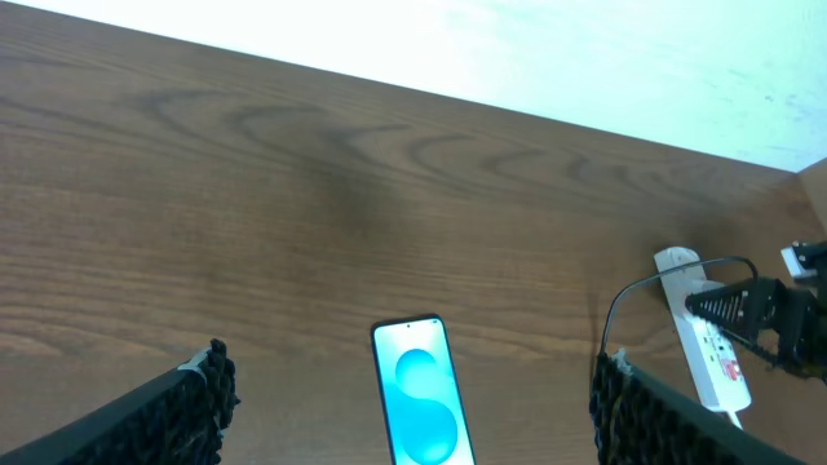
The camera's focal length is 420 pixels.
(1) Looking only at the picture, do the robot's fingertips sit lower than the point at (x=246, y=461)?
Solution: No.
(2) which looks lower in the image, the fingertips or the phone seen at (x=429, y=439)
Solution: The phone seen at (x=429, y=439) is lower in the image.
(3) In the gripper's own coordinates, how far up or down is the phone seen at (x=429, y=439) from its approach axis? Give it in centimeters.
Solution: It's 26.3 centimeters down in the gripper's frame.
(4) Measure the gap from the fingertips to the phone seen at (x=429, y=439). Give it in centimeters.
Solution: Looks like 32.3 centimeters.
